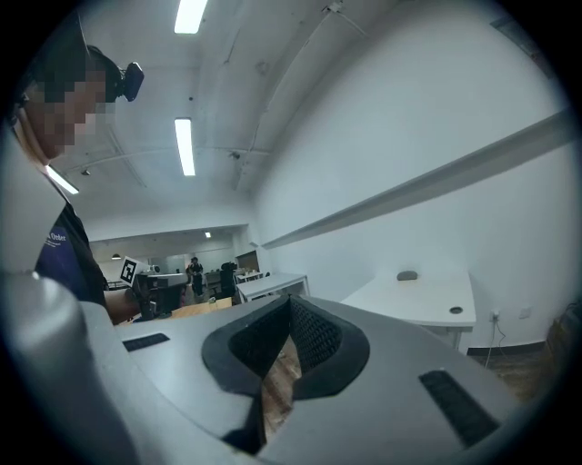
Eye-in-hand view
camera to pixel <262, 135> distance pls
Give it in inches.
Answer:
84.0 in
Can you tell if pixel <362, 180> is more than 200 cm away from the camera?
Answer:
No
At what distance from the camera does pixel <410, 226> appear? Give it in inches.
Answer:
37.3 in
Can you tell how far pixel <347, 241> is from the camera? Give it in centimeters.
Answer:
155.2 cm
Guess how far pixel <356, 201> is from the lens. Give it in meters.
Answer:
1.208 m
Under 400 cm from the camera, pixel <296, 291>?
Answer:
Yes
